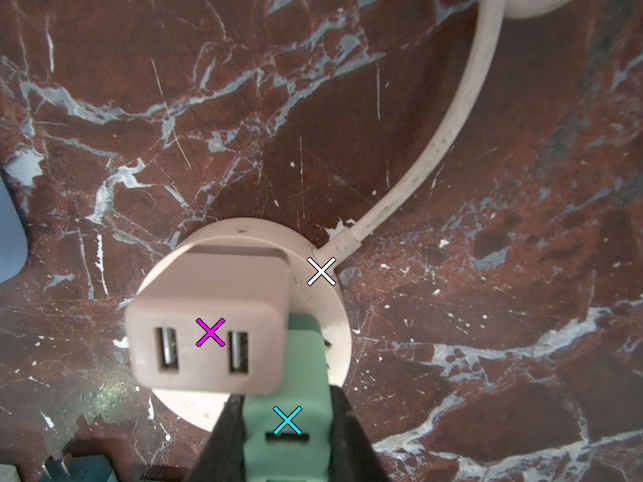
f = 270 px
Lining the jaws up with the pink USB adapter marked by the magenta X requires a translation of 17 mm to the left and 39 mm up.
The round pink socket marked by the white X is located 46 mm from the end effector's fingertips.
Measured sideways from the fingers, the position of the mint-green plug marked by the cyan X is 2 mm to the right.
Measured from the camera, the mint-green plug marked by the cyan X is 75 mm away.
